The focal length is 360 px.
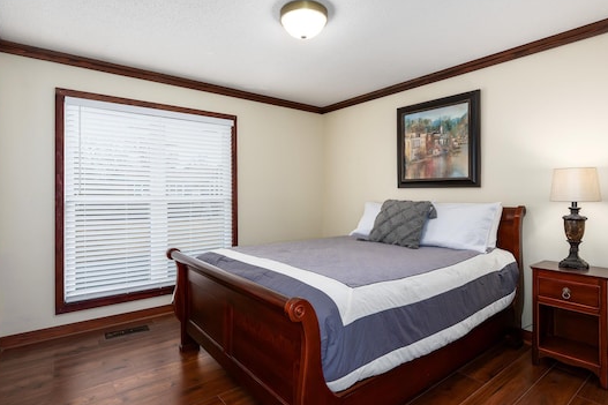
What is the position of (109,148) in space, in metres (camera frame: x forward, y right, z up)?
(3.19, -1.76, 0.49)

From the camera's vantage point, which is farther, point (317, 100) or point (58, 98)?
point (317, 100)

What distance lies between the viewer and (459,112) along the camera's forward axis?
332cm

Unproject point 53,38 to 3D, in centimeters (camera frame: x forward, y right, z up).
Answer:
(266, -190, 124)

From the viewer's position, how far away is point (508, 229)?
2.92 m

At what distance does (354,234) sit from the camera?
369 cm

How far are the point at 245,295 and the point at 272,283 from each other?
177 millimetres

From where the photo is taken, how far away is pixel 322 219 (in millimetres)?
4881

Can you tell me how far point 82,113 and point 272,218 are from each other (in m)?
2.21

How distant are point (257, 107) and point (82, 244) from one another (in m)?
2.30

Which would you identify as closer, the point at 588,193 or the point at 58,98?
the point at 588,193

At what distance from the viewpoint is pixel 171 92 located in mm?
3542

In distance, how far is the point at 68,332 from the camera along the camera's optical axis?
3.01 metres

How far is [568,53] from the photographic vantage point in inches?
105

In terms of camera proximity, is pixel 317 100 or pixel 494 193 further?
pixel 317 100

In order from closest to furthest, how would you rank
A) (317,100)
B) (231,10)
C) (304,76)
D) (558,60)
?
(231,10) → (558,60) → (304,76) → (317,100)

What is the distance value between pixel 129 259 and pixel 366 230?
2.28m

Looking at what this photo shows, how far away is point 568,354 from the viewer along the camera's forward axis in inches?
93.3

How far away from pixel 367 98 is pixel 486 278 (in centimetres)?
251

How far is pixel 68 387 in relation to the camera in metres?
2.21

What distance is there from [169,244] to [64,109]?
150 centimetres

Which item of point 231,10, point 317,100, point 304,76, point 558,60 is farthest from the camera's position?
point 317,100

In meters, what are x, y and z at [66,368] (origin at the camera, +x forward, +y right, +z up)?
(2.44, -1.64, -1.14)
